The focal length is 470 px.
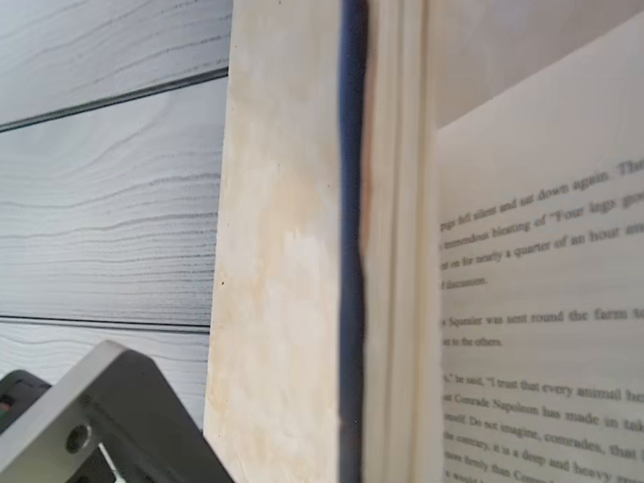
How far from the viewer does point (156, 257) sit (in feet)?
1.349

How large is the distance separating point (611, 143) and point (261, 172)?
20.8 cm

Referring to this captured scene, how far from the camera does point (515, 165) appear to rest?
0.143 meters

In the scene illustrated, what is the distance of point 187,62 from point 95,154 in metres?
0.102

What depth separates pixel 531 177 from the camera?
13.8 centimetres

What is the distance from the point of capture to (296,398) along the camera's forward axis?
256 mm

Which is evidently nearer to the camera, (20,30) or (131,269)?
(20,30)

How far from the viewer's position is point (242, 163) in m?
0.329

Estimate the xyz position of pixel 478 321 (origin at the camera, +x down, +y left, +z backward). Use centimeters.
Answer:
(2.4, -4.8, -15.1)

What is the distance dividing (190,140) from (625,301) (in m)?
0.342

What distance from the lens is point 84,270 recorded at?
399 mm

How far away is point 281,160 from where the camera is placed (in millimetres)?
273

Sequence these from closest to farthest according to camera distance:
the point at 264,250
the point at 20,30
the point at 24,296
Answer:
the point at 264,250 < the point at 20,30 < the point at 24,296

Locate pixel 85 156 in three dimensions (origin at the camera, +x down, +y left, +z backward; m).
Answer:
(-0.064, 0.196, -0.376)

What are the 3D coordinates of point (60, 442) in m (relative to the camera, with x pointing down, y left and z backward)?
(0.045, 0.063, -0.101)

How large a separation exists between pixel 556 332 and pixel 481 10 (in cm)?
8.9

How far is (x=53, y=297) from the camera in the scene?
15.70 inches

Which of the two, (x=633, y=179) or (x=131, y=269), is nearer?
(x=633, y=179)

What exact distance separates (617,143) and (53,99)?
0.376 m

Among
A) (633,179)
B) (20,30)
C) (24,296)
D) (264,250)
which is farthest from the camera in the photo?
(24,296)

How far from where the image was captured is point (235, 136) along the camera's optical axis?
0.342 m

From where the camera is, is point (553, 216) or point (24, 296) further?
point (24, 296)

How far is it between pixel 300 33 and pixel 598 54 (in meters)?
0.157
